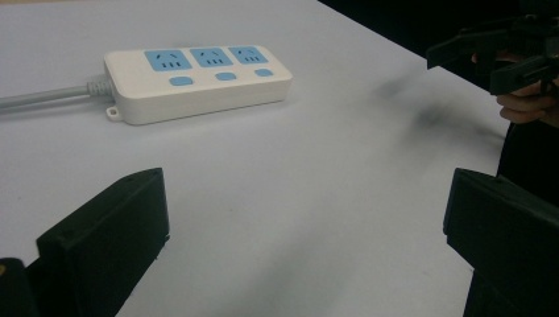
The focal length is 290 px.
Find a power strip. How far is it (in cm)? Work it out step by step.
Position in the image: (198, 81)
Edge pixels: (42, 91), (292, 80)
Size in pixels = sqrt((292 - 42)^2 + (91 - 80)^2) = 250 px
True size: about 21.1 cm
Depth = focal length * true size / size in pixels = 290 * 21.1 / 250 = 24.5 cm
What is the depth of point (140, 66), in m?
0.243
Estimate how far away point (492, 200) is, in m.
0.071
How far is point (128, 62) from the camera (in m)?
0.242
